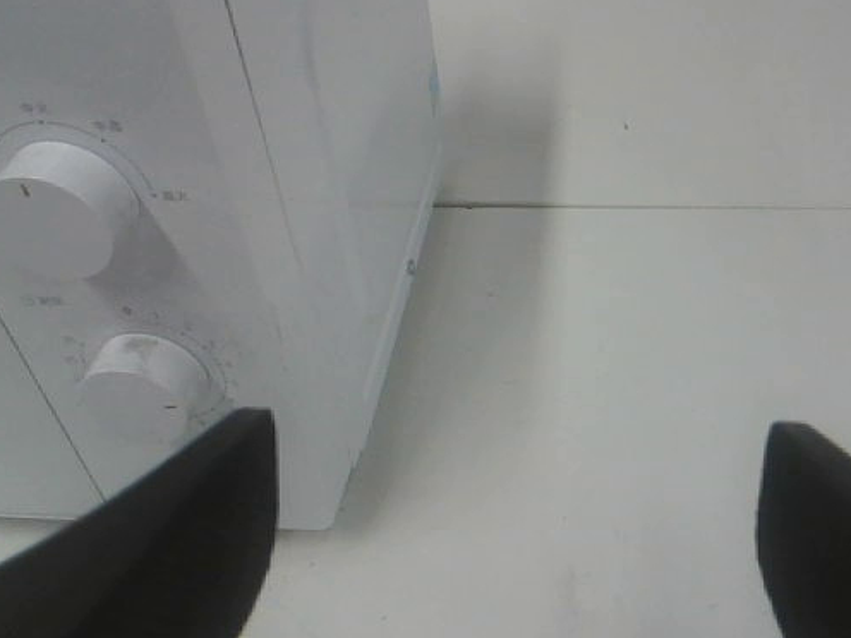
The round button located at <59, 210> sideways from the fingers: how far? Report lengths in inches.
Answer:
left by 5.0 in
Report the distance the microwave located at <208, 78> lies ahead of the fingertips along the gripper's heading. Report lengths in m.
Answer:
approximately 0.147 m
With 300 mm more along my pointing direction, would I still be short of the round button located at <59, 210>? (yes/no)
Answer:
no
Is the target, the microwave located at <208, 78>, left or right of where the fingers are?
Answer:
left
